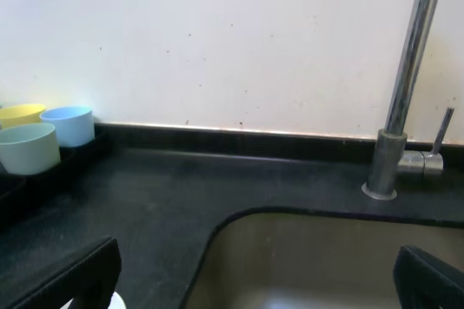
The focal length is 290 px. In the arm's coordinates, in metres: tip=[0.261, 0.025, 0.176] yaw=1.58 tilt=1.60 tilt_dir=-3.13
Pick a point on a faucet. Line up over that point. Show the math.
Faucet: pixel (402, 114)
Spot straight below the gripper: below the picture
Offset right in the picture ≈ 0.178 m
Offset up in the picture ≈ 0.280 m
Picture right, in the arm's axes = (cos(yaw), sin(yaw)) = (cos(1.58), sin(1.58)) = (-0.009, 1.000)
Picture up, in the arm's axes = (-sin(yaw), cos(yaw)) = (-1.000, -0.009)
Move = offset right × picture right + offset up × picture up = 0.178 × (-0.009, 1.000) + 0.280 × (-1.000, -0.009) = (-0.282, 0.175) m
Goal = tip + move = (0.261, 0.025) + (-0.282, 0.175) = (-0.021, 0.200) m
Length of the move = √((-0.282)² + 0.175²) = 0.332 m
Lined up to begin with (within 0.02 m)? 0.332 ≥ 0.02, so no
